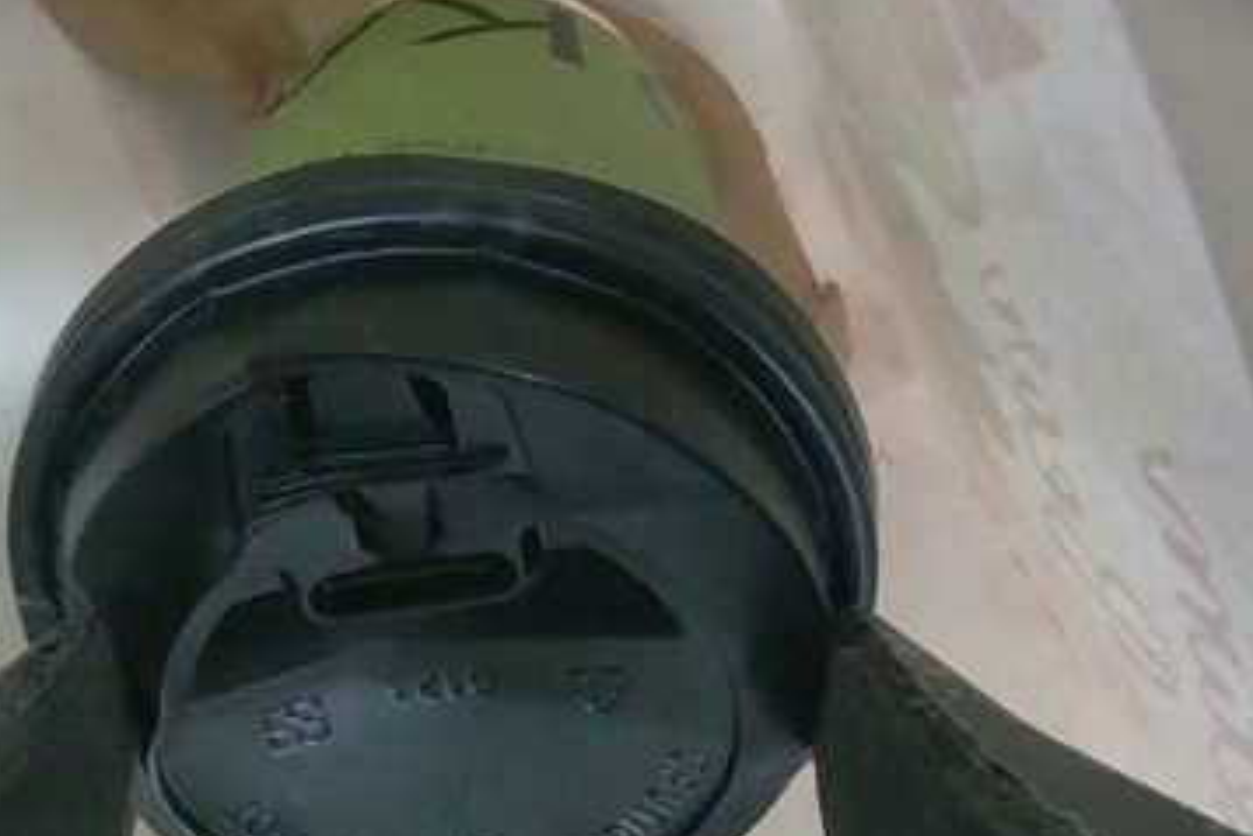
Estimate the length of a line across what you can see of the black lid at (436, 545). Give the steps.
Physical size ≈ 8.1 cm
Edge pixels: (12, 545), (869, 545)
Apparent size = 869 − 12 = 857 px
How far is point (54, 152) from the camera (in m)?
0.29
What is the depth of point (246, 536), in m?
0.13
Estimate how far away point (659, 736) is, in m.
0.15
